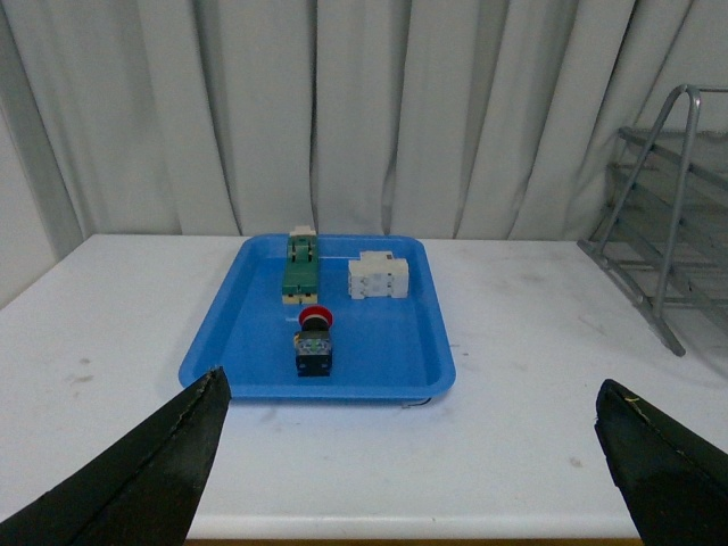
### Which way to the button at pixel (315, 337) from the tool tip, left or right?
Left.

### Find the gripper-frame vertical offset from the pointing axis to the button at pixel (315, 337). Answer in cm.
Down: 21.0cm.

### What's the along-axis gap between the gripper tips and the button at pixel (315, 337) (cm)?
29.2cm.

